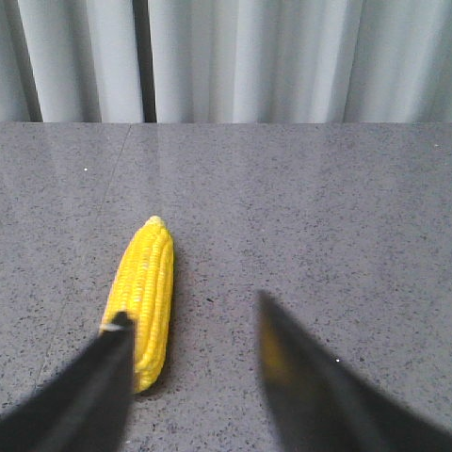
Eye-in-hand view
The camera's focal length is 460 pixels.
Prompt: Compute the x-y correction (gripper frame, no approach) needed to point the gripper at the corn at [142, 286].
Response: left: 1.6 inches, then down: 3.9 inches

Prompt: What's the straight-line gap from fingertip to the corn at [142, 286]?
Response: approx. 9.1 inches

